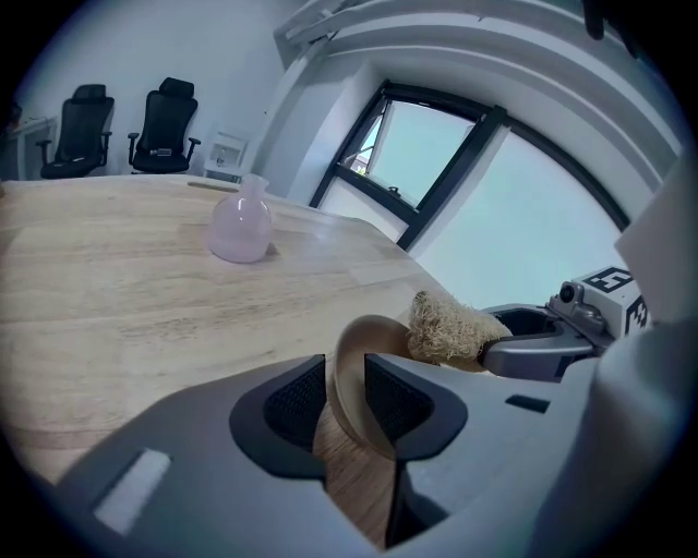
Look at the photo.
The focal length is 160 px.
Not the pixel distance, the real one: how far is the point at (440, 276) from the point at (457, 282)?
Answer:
4.4 inches
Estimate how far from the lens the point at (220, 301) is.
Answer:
4.9 inches
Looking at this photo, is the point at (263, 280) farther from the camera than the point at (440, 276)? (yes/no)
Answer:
No
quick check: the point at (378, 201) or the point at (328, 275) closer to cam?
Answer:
The point at (328, 275)
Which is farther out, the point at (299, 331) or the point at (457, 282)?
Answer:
The point at (457, 282)
